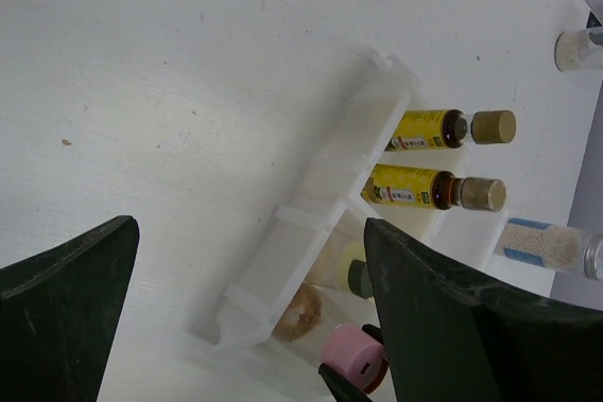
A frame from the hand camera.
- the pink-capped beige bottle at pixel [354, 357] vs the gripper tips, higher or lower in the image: lower
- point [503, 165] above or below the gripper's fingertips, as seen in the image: above
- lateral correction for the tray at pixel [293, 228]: right
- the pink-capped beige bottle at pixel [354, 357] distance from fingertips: 9.0 inches
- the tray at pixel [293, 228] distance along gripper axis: 5.1 inches
